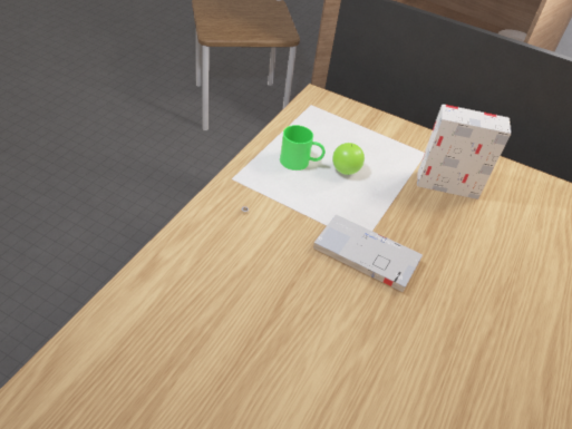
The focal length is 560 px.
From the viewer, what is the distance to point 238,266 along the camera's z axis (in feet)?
3.905

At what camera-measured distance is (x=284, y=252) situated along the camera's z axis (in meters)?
1.234

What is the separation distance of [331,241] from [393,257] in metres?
0.139

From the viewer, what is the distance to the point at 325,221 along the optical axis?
1.315 m

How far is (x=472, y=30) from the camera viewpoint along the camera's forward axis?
1590 mm

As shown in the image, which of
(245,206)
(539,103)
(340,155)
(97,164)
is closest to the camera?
(245,206)

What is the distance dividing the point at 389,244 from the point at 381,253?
0.117ft

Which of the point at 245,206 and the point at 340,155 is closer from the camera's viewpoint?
the point at 245,206

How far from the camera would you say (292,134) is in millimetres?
1443

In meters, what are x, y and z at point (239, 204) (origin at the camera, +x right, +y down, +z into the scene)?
(-0.111, -0.023, 1.326)

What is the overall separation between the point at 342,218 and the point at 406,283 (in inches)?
8.59

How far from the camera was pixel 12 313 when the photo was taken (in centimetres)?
184.5

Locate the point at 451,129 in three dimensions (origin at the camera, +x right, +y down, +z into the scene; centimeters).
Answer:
(38.5, -19.7, 131.2)

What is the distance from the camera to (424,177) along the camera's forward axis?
142.1 cm

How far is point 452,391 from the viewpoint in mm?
1033

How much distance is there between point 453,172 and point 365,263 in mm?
371

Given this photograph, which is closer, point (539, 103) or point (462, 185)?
point (462, 185)
